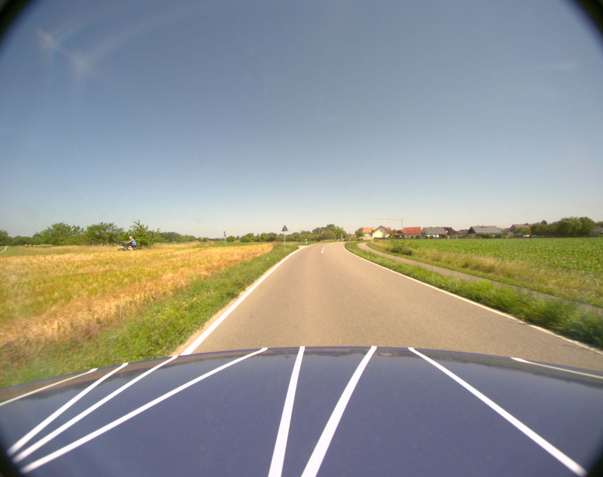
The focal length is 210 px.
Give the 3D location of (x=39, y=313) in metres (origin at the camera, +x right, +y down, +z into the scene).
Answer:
(-5.95, 1.63, 4.79)

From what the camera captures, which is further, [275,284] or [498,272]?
[498,272]

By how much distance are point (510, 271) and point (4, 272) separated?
2345 cm

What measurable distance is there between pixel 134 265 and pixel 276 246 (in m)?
13.6

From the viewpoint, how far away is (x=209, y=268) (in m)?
9.59

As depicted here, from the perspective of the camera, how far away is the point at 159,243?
116 feet

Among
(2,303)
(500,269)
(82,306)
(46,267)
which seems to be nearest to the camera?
(82,306)

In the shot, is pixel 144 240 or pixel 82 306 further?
pixel 144 240

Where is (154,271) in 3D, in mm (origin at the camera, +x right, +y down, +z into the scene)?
(-7276, 1507, 10393)

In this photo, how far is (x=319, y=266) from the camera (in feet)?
39.2

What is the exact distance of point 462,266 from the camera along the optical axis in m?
12.4

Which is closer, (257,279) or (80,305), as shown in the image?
(80,305)

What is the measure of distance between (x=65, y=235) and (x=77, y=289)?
306 ft

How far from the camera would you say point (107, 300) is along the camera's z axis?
4999 millimetres

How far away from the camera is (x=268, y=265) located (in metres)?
10.6

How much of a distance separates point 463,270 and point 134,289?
14997 millimetres

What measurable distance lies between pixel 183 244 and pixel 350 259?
23593mm

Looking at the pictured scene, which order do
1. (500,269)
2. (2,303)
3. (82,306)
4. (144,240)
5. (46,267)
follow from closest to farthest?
1. (82,306)
2. (2,303)
3. (500,269)
4. (46,267)
5. (144,240)

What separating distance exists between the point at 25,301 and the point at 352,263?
1351cm

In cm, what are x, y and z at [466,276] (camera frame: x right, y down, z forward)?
(801, 173, 1039)

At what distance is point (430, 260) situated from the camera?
1570cm

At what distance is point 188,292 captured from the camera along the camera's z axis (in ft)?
20.4

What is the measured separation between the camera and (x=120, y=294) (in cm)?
557
